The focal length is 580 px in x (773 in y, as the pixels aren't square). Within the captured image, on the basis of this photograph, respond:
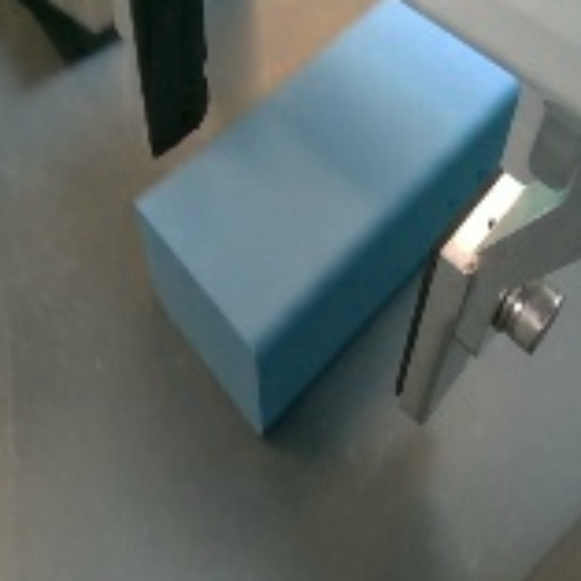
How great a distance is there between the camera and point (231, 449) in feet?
0.490

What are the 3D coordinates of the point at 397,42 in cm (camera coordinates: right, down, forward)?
(3.1, -5.5, 17.6)

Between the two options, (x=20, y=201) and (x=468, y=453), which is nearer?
(x=468, y=453)

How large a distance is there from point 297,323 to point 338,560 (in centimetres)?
4.4

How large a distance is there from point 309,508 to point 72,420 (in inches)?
2.65

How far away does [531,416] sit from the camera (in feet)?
0.500

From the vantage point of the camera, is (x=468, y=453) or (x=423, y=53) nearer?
(x=468, y=453)

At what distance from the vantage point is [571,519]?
139 mm

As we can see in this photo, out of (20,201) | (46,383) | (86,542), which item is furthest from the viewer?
(20,201)

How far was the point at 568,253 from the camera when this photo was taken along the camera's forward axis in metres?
0.102

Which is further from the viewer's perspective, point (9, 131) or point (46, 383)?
point (9, 131)

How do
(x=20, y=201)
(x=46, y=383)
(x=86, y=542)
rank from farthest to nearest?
(x=20, y=201), (x=46, y=383), (x=86, y=542)

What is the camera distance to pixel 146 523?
14.0 cm

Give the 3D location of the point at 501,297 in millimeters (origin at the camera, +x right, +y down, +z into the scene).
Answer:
(40, 1, 112)

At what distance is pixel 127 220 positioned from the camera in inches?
7.43

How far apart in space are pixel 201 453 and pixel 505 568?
77 mm

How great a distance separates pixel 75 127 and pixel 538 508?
6.98 inches

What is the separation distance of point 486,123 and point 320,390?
7.1 cm

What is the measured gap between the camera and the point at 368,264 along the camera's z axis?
14.7 centimetres

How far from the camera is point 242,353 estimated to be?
0.132m

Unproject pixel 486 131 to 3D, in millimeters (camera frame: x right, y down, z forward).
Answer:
(54, -33, 165)

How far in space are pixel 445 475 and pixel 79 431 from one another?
97mm

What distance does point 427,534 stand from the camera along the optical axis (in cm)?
13.8
